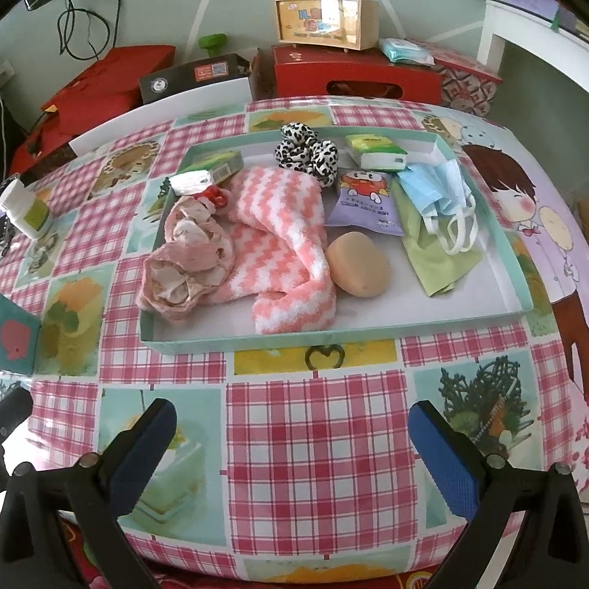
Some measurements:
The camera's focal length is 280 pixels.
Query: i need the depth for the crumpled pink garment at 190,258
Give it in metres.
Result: 0.177
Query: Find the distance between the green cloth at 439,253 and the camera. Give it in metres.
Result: 0.195
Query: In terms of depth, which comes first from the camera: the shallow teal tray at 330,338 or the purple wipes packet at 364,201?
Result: shallow teal tray
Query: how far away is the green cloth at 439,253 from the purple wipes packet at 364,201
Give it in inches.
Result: 2.9
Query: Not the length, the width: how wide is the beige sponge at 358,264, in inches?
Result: 2.1
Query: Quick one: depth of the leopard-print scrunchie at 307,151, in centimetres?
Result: 23.0
